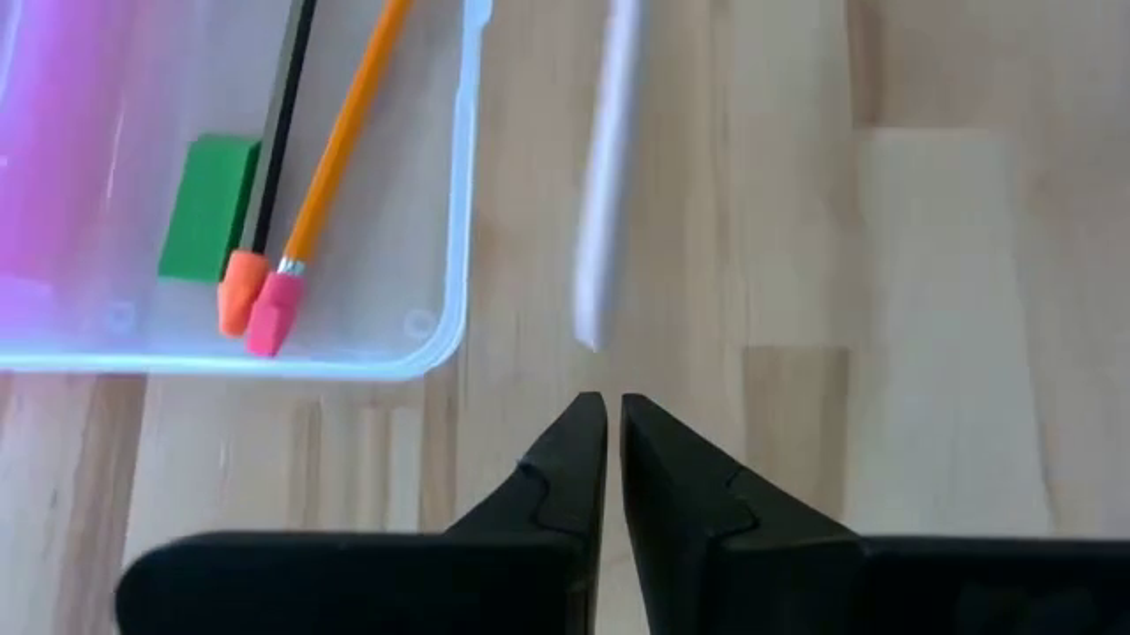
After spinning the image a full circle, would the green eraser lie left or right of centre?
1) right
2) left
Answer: 2) left
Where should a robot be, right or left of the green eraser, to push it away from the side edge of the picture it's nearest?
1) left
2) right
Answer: 1) left
